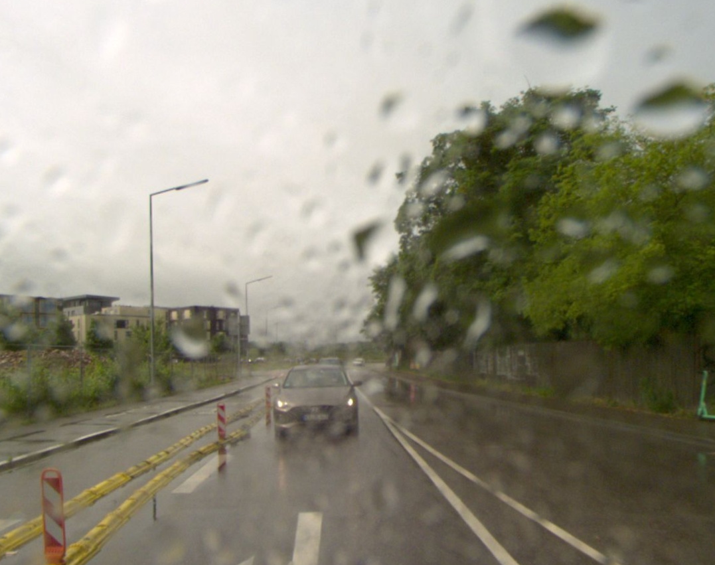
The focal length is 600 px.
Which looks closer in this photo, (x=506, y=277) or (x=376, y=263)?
(x=506, y=277)

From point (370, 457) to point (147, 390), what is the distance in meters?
17.1

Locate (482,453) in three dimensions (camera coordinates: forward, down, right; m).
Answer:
(10.60, 3.06, 2.19)

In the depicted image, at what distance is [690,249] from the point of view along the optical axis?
14.5 meters

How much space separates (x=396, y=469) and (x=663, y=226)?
1033 centimetres

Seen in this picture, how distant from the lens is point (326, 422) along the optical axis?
1181 cm

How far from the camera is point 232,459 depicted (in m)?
10.5

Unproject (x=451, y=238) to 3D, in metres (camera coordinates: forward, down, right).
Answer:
(25.28, -1.65, 3.75)

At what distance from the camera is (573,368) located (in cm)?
2157

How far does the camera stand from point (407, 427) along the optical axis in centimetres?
1438

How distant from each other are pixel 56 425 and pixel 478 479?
11430mm

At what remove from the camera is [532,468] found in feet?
30.2

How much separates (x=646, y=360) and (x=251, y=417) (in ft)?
37.5

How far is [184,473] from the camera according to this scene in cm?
831

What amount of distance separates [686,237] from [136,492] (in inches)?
599

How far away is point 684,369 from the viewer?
620 inches

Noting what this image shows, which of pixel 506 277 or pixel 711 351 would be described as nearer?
pixel 711 351

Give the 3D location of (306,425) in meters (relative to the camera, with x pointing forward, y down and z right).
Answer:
(11.74, 2.86, -1.05)

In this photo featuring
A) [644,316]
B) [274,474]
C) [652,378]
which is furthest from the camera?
[652,378]

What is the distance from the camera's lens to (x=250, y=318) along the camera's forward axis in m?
46.3

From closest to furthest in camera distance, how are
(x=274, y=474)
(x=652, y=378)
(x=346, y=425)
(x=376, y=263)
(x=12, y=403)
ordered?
(x=274, y=474) < (x=346, y=425) < (x=12, y=403) < (x=652, y=378) < (x=376, y=263)

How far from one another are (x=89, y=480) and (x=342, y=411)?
5.27m
